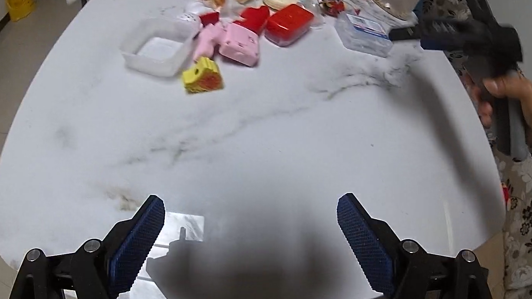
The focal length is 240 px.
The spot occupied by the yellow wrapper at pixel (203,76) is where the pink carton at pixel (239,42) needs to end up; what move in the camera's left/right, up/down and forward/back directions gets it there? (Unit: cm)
3.3 to the left, 4.2 down, 2.1 back
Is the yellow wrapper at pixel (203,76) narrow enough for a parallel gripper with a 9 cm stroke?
Yes.
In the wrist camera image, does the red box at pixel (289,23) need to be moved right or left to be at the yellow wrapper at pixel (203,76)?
left
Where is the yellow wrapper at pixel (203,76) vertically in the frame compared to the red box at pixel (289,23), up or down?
down
